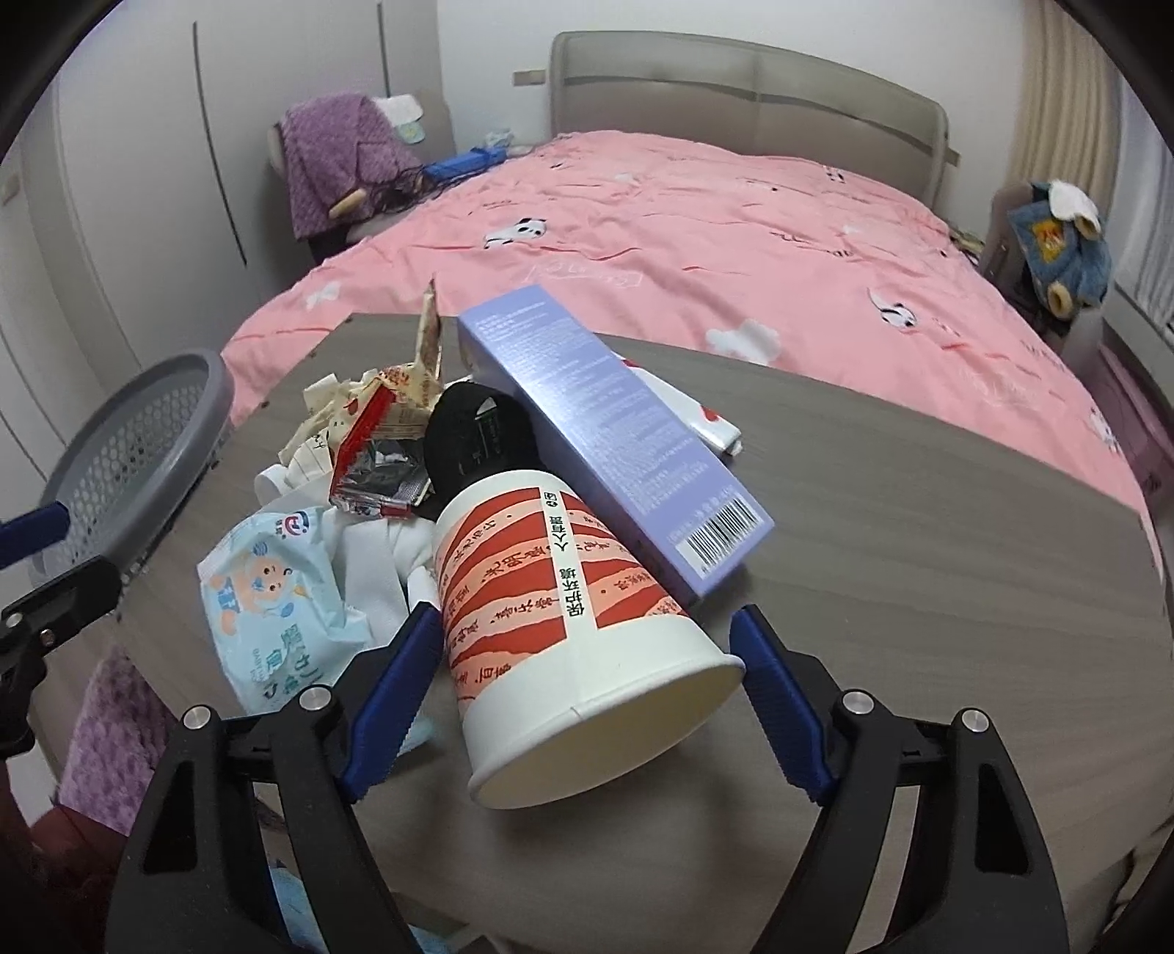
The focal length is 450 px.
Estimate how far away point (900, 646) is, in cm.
15.1
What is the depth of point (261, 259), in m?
1.094
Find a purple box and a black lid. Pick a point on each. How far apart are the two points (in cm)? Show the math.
Purple box: pixel (609, 426), depth ≈ 16.3 cm
Black lid: pixel (476, 434), depth ≈ 14.6 cm
Gap across the image ≈ 4.5 cm
Depth gap = 16.3 − 14.6 = 1.7 cm
Distance = √(gap across the image² + depth gap²) = √(4.5² + 1.7²) = 4.8 cm
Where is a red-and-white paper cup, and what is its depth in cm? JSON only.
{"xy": [571, 624], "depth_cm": 8.8}
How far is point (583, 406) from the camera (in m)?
0.166
